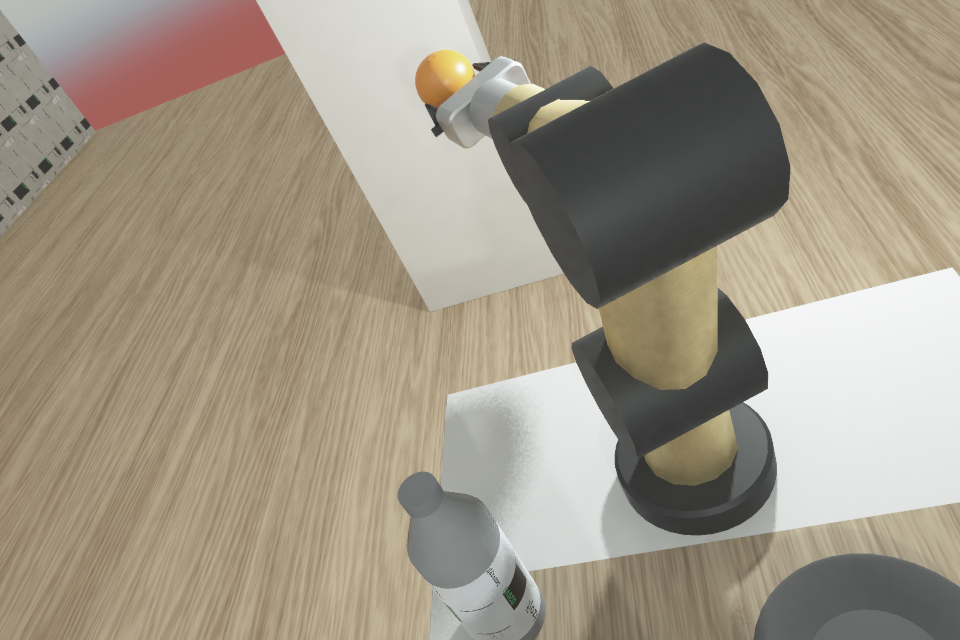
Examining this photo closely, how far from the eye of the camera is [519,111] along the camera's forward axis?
27.76 inches

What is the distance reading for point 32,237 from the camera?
12.799 ft

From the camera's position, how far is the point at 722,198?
1.187ft

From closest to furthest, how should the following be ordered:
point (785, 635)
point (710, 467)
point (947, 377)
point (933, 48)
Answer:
point (785, 635) → point (710, 467) → point (947, 377) → point (933, 48)

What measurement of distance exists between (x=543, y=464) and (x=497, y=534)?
0.632 ft

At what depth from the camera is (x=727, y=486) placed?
1.956ft

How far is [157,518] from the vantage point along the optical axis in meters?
1.844

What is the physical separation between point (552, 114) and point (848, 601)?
0.431 metres

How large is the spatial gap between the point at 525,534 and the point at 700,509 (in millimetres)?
168

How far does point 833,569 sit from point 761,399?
188 millimetres

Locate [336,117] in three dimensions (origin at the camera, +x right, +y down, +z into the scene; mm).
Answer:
(-332, -469, 1674)

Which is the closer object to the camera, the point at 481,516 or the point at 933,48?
the point at 481,516

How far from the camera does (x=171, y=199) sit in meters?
3.532

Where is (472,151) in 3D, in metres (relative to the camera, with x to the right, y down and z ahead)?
(-0.018, -0.402, 1.724)

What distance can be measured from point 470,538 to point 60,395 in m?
2.459

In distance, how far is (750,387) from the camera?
0.538 m

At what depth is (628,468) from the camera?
645mm

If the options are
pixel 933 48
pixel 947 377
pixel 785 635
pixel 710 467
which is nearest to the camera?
pixel 785 635

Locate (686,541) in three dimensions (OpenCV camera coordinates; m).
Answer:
(0.175, 0.188, 0.612)

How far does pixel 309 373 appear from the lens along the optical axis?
2059mm

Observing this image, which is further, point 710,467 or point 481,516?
point 710,467

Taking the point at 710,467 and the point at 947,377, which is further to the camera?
the point at 947,377

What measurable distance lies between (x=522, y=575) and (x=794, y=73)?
7.152ft
